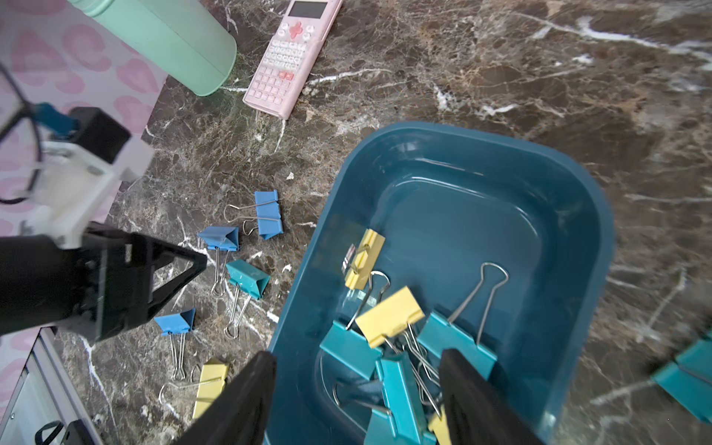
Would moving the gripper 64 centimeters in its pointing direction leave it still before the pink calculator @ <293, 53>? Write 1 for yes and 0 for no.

0

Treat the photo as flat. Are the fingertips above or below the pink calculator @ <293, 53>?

Below

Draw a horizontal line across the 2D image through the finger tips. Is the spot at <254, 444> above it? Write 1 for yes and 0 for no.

0

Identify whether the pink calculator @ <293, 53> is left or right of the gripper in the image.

Left

